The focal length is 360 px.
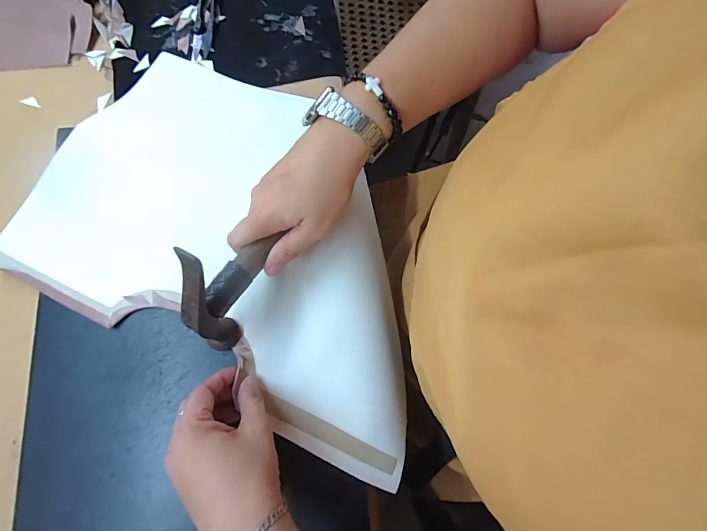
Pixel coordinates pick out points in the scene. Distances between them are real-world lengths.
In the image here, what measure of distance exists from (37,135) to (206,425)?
39.3 cm

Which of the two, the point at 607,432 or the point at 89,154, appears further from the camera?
the point at 89,154

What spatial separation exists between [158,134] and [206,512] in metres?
0.350

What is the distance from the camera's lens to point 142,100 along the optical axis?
383 mm

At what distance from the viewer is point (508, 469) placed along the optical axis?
7.40 inches

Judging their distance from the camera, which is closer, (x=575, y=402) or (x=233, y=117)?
(x=575, y=402)

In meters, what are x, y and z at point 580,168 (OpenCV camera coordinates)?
(0.085, -0.036, 0.141)

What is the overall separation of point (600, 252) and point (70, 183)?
0.440m

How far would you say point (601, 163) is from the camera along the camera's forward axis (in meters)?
0.133

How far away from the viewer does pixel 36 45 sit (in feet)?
1.325

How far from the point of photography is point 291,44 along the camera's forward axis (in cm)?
41.7

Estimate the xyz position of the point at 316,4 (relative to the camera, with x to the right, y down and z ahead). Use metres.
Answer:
(-0.045, -0.309, 0.426)

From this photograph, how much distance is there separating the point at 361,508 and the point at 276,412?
0.375 ft

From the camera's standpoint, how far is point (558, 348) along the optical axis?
0.166 m

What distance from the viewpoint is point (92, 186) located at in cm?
35.4

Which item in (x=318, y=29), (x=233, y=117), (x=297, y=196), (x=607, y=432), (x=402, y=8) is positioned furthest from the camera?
(x=402, y=8)

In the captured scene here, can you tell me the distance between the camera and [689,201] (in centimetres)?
11.2

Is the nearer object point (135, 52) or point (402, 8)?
point (135, 52)

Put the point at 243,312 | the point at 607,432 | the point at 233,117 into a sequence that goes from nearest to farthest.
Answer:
the point at 607,432
the point at 243,312
the point at 233,117

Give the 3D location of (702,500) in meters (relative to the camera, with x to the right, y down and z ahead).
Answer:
(0.114, 0.078, 0.124)

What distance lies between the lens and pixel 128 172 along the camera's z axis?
363 mm

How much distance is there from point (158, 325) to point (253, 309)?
9.0cm

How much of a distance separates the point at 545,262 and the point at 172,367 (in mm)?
311
